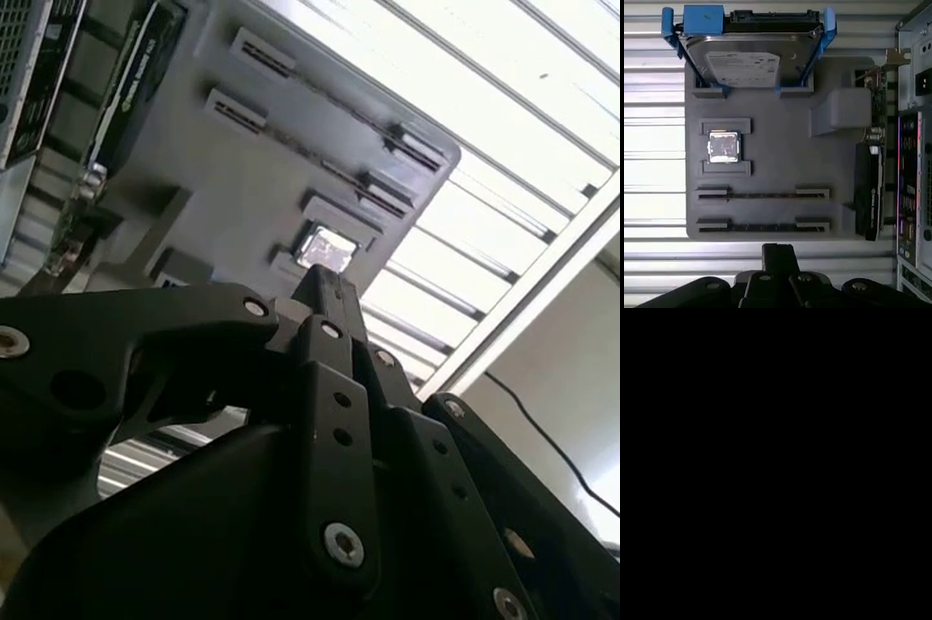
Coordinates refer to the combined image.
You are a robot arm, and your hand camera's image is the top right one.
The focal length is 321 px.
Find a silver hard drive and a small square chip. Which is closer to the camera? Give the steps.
Silver hard drive: at (751, 58), depth ≈ 25.4 cm
Small square chip: at (723, 148), depth ≈ 35.0 cm
Comparison: 25.4 < 35.0
Closer: silver hard drive
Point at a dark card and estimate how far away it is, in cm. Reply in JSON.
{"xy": [869, 192], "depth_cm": 29.4}
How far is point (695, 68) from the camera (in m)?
0.29
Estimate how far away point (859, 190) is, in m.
0.32
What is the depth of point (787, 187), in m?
0.36
